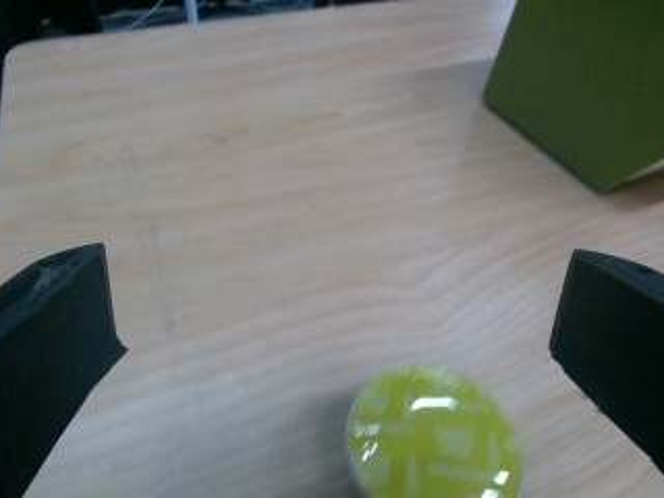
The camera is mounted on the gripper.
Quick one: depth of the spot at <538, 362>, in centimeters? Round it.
21 cm.
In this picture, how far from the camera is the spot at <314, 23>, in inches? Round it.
18 in.
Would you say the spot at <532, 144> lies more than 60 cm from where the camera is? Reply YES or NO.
NO.
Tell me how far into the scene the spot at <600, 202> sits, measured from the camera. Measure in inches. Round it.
12 in.
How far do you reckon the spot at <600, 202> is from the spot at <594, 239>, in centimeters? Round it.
4 cm.
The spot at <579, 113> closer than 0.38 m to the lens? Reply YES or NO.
YES.
